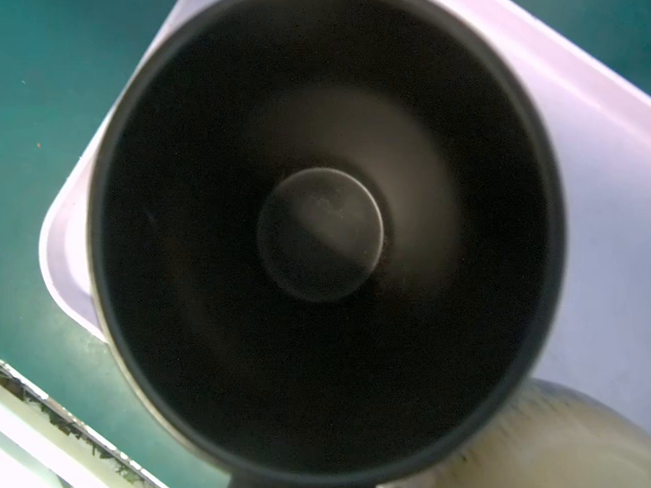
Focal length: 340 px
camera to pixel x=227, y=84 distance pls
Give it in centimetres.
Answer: It's about 8.2 centimetres away.
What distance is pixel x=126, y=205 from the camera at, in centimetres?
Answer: It's 7.0 centimetres away.
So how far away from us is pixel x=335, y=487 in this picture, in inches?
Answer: It's 2.5 inches away.
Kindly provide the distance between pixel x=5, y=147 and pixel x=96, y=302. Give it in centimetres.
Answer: I'd say 16.1 centimetres.
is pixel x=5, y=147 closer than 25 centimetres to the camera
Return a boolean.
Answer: True
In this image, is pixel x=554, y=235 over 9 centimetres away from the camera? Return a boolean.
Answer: False
